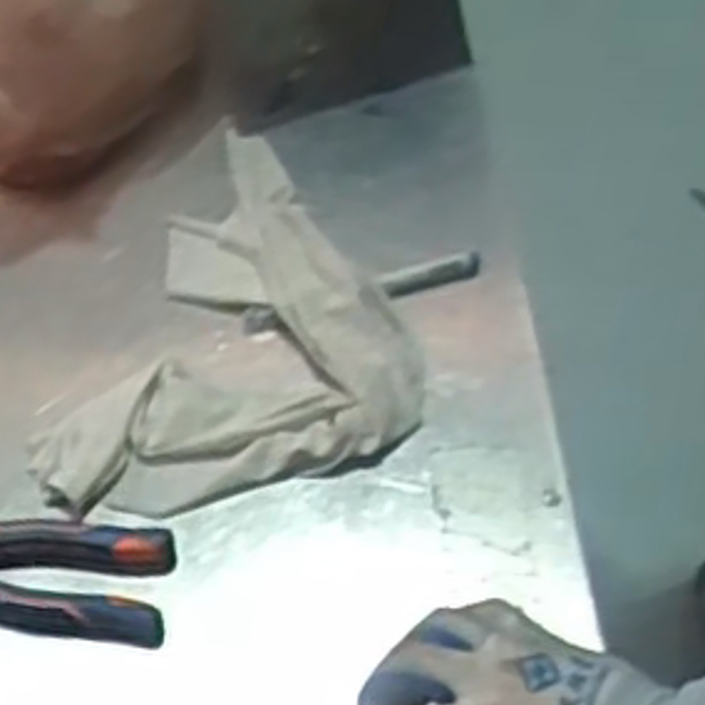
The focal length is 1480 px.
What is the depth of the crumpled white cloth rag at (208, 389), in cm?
84.7
